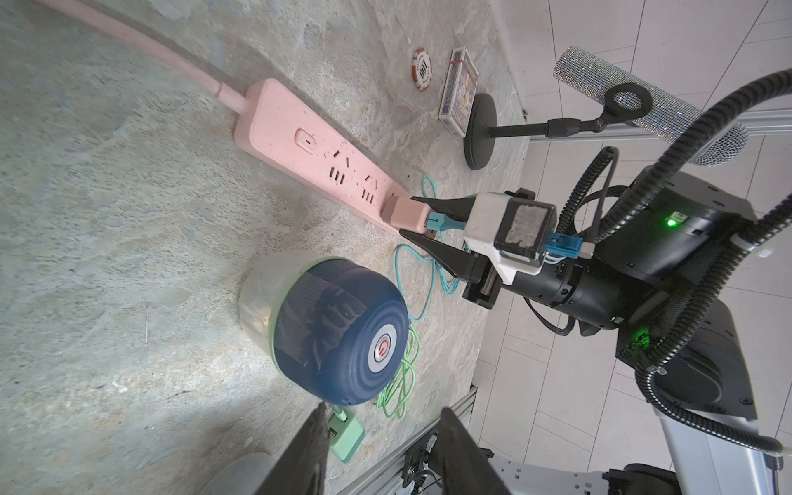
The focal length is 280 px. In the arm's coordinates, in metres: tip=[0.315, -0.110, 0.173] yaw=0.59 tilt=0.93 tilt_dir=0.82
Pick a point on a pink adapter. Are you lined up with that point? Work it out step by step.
Pink adapter: at (402, 213)
Going straight down, the gripper lands at: (197, 297)
Offset right in the picture ≈ 0.172 m
Offset up in the picture ≈ 0.039 m
Picture right, in the arm's axes = (cos(yaw), sin(yaw)) = (cos(0.59), sin(0.59)) = (0.831, 0.556)
Picture up, in the arm's axes = (-sin(yaw), cos(yaw)) = (-0.556, 0.831)
Move = offset right · picture right + offset up · picture up = 0.172 · (0.831, 0.556) + 0.039 · (-0.556, 0.831) = (0.121, 0.128) m
New position = tip + move = (0.315, -0.110) + (0.121, 0.128) = (0.436, 0.018) m
Distance to move = √(0.121² + 0.128²) = 0.176 m
Lined up (within 0.02 m)? 0.176 ≥ 0.02, so no
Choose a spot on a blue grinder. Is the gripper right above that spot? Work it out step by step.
Blue grinder: at (339, 331)
Going straight down, the gripper lands at: (197, 297)
Offset right in the picture ≈ 0.030 m
Offset up in the picture ≈ -0.001 m
Picture right, in the arm's axes = (cos(yaw), sin(yaw)) = (cos(0.59), sin(0.59)) = (0.831, 0.556)
Picture up, in the arm's axes = (-sin(yaw), cos(yaw)) = (-0.556, 0.831)
Move = offset right · picture right + offset up · picture up = 0.030 · (0.831, 0.556) + (-0.001) · (-0.556, 0.831) = (0.025, 0.016) m
New position = tip + move = (0.315, -0.110) + (0.025, 0.016) = (0.340, -0.094) m
Distance to move = √(0.025² + 0.016²) = 0.030 m
Lined up (within 0.02 m)? 0.030 ≥ 0.02, so no
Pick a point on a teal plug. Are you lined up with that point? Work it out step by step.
Teal plug: at (441, 222)
Going straight down, the gripper lands at: (197, 297)
Offset right in the picture ≈ 0.191 m
Offset up in the picture ≈ 0.030 m
Picture right, in the arm's axes = (cos(yaw), sin(yaw)) = (cos(0.59), sin(0.59)) = (0.831, 0.556)
Picture up, in the arm's axes = (-sin(yaw), cos(yaw)) = (-0.556, 0.831)
Move = offset right · picture right + offset up · picture up = 0.191 · (0.831, 0.556) + 0.030 · (-0.556, 0.831) = (0.142, 0.131) m
New position = tip + move = (0.315, -0.110) + (0.142, 0.131) = (0.457, 0.021) m
Distance to move = √(0.142² + 0.131²) = 0.193 m
Lined up (within 0.02 m)? 0.193 ≥ 0.02, so no
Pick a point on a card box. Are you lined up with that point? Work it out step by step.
Card box: at (459, 92)
Going straight down, the gripper lands at: (197, 297)
Offset right in the picture ≈ 0.336 m
Offset up in the picture ≈ 0.173 m
Picture right, in the arm's axes = (cos(yaw), sin(yaw)) = (cos(0.59), sin(0.59)) = (0.831, 0.556)
Picture up, in the arm's axes = (-sin(yaw), cos(yaw)) = (-0.556, 0.831)
Move = offset right · picture right + offset up · picture up = 0.336 · (0.831, 0.556) + 0.173 · (-0.556, 0.831) = (0.183, 0.331) m
New position = tip + move = (0.315, -0.110) + (0.183, 0.331) = (0.498, 0.221) m
Distance to move = √(0.183² + 0.331²) = 0.378 m
Lined up (within 0.02 m)? 0.378 ≥ 0.02, so no
